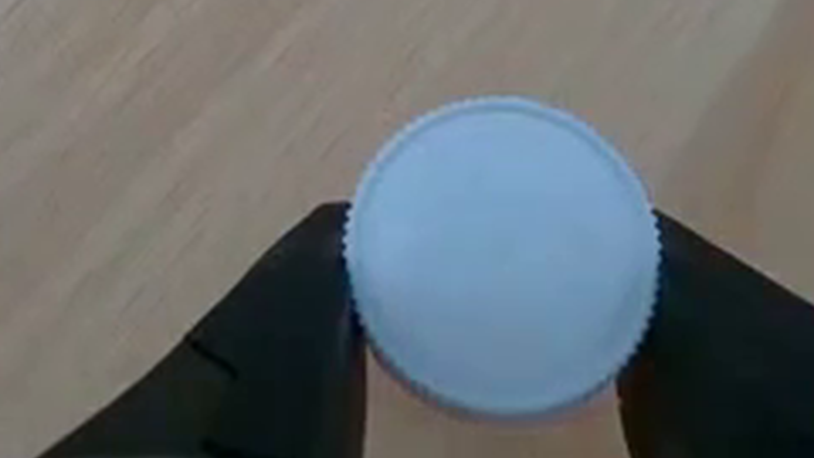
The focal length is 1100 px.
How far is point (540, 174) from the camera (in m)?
0.092
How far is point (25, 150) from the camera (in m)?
0.151
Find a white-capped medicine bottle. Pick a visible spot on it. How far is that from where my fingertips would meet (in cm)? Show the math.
Where the fingertips would meet: pixel (494, 269), depth ~ 11.0 cm
White-capped medicine bottle: pixel (503, 256), depth ~ 9.0 cm
Ahead = object depth - fingertip depth = 9.0 - 11.0 = -2.0 cm
Right of the fingertips ~ -0.1 cm
Down from the fingertips ~ -0.4 cm
Total distance = sqrt(ahead**2 + right**2 + down**2) = sqrt((-2.0)**2 + (-0.1)**2 + (-0.4)**2) = 2.0 cm
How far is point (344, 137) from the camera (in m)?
0.156
